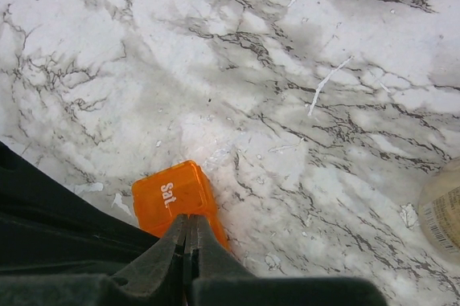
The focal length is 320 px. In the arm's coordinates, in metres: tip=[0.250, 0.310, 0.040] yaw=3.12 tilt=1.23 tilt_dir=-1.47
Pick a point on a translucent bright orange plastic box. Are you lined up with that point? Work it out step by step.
Translucent bright orange plastic box: at (178, 189)
Where the gripper would land if it went straight down: (207, 230)
Offset right in the image ~ -0.007 m
Offset up in the image ~ 0.017 m
Image right, in the arm's axes = (cos(yaw), sin(yaw)) = (cos(3.12), sin(3.12)) = (-1.000, 0.022)
Image up, in the arm's axes = (-sin(yaw), cos(yaw)) = (-0.022, -1.000)
Move = offset right * image right + offset up * image up = -0.007 * (-1.000, 0.022) + 0.017 * (-0.022, -1.000) = (0.007, -0.017) m
Target = tip + move = (0.250, 0.310) + (0.007, -0.017) = (0.257, 0.293) m
Distance to move = sqrt(0.007**2 + (-0.017)**2) = 0.018 m
Lined up (within 0.02 m)? 0.018 < 0.02, so yes
